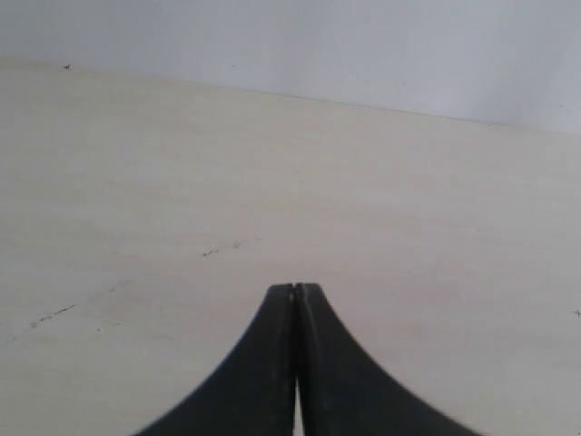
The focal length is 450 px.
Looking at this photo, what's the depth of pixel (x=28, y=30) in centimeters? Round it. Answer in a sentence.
I'd estimate 60 cm.

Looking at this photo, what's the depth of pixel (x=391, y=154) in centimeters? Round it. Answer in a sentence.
I'd estimate 57 cm.

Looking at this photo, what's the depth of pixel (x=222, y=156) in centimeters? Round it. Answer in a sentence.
I'd estimate 50 cm.

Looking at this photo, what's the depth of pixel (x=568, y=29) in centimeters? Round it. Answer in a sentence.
I'd estimate 61 cm.

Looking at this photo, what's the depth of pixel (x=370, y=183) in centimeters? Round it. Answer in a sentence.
I'd estimate 50 cm.

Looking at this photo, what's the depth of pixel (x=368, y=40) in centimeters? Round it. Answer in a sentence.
I'd estimate 61 cm.

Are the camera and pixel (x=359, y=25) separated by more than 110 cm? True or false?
false

